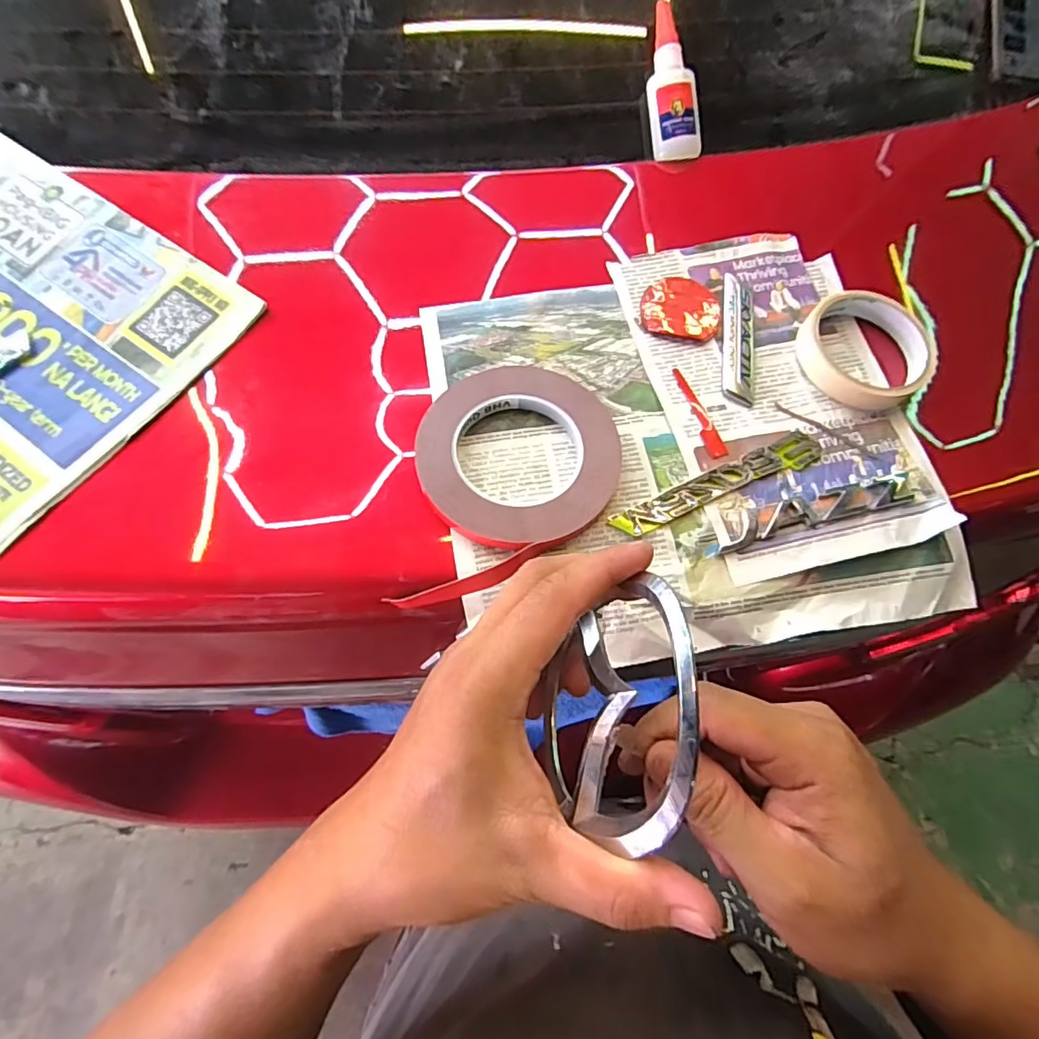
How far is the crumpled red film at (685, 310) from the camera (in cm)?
40.1
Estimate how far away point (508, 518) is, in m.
0.34
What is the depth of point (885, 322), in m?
0.37
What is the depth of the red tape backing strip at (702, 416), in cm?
37.2
